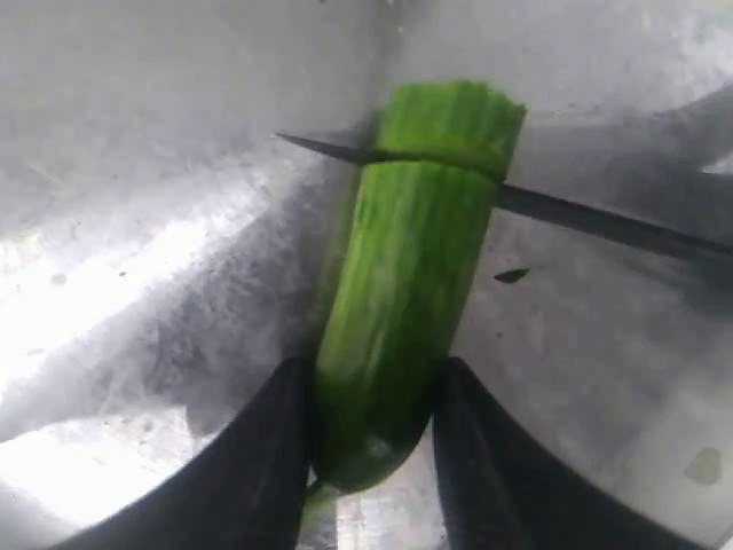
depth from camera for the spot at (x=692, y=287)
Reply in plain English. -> Somewhere near 14.0 centimeters.
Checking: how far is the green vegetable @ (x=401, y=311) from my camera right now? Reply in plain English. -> I'd estimate 9.9 centimeters.
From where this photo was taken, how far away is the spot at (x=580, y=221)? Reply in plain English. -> Looks like 13.2 centimeters.
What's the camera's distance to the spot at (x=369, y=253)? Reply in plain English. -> Maybe 10.2 centimeters.
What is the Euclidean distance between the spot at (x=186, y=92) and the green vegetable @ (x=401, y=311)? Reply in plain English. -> Straight line: 6.2 centimeters.
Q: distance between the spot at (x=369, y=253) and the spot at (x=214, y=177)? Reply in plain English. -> Just about 3.8 centimeters.
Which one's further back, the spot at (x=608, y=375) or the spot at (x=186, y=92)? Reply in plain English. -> I think the spot at (x=608, y=375).
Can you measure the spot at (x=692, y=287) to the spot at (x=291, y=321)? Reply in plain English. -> Just about 9.8 centimeters.
